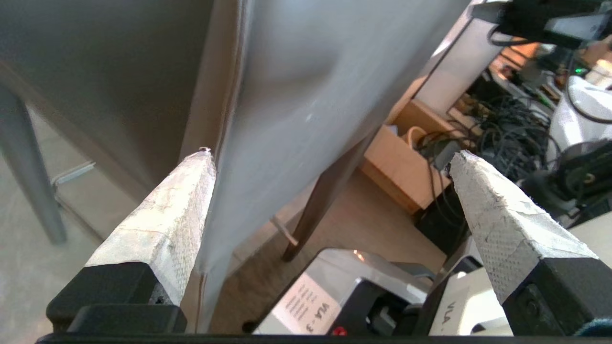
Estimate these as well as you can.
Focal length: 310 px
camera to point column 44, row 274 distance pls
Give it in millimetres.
It's 641 millimetres away.
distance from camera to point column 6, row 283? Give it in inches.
Estimated at 24.0 inches.
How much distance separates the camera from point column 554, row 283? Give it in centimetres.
The camera is 7.1 centimetres from point column 554, row 283.
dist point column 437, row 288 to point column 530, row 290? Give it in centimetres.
Straight line: 39.7 centimetres.
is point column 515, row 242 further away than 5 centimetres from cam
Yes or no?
yes
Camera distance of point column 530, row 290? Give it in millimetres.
Maybe 78 millimetres.
